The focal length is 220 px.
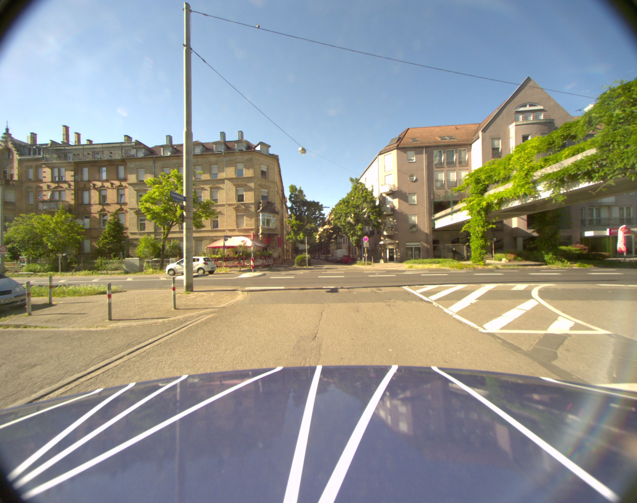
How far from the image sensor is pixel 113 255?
1176 inches

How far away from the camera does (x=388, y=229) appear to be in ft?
96.4

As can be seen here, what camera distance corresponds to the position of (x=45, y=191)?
3377 cm

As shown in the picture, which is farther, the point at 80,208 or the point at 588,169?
the point at 80,208

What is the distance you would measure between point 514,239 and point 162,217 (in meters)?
37.9

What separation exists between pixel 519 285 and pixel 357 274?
7.96 metres

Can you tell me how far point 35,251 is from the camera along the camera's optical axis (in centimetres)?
2696

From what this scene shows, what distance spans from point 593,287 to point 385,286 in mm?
7724

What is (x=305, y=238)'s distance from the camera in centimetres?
2542

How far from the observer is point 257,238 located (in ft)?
102

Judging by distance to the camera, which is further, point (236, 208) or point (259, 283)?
point (236, 208)

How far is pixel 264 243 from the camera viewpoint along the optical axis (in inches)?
1247

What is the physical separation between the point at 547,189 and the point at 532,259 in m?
13.2

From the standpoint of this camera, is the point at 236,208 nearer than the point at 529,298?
No

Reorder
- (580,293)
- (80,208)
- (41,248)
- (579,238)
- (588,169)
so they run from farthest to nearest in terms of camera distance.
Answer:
(80,208) > (579,238) > (41,248) > (588,169) > (580,293)

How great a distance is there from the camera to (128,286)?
478 inches

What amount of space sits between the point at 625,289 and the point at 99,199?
167ft

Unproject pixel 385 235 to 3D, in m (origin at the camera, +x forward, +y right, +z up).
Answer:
(30.82, 9.03, 2.52)

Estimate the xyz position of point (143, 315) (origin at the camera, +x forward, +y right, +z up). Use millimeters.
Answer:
(6295, -4960, -1725)

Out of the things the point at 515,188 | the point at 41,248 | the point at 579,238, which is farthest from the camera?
the point at 579,238

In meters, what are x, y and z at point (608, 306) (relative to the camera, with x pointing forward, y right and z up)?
(5.93, 7.66, -1.40)

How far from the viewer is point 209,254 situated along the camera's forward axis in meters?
31.5

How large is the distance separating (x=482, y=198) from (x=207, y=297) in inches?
833
